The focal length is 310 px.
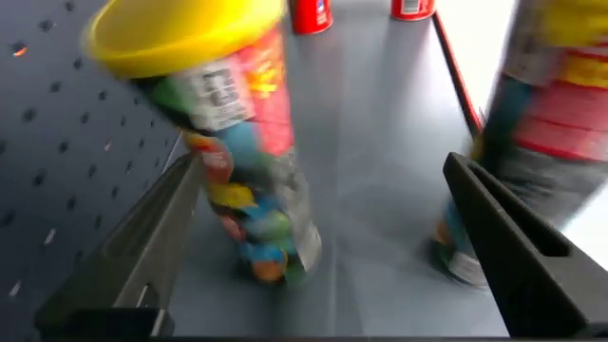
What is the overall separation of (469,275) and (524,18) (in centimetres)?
16.9

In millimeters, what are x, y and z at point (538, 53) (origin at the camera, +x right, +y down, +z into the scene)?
(76, -39, 98)

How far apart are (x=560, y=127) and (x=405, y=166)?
0.647 ft

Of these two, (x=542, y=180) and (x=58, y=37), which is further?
(x=58, y=37)

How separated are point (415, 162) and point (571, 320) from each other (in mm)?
249

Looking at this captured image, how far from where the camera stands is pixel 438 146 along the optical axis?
31.0cm

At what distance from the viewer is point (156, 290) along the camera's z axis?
0.083 meters

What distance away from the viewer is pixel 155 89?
0.359 ft

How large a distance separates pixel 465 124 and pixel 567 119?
0.767ft

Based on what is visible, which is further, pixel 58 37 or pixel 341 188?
pixel 341 188

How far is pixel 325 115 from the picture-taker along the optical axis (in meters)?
0.377

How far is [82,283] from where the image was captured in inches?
2.69

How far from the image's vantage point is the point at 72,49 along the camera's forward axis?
232 millimetres

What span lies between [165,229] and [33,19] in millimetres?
220

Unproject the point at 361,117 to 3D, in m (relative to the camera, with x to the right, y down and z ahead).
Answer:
(0.071, -0.067, 0.362)

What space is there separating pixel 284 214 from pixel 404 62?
0.326 m

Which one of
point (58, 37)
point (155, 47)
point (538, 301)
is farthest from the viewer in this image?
point (58, 37)

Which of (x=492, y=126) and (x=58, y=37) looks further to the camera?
(x=58, y=37)

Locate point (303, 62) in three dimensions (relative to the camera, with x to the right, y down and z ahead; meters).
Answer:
(0.004, -0.167, 0.461)

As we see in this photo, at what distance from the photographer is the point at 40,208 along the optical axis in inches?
8.08

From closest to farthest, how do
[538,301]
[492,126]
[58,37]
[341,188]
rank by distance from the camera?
[538,301], [492,126], [58,37], [341,188]

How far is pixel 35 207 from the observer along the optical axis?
20.2cm

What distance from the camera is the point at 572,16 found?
8.6cm
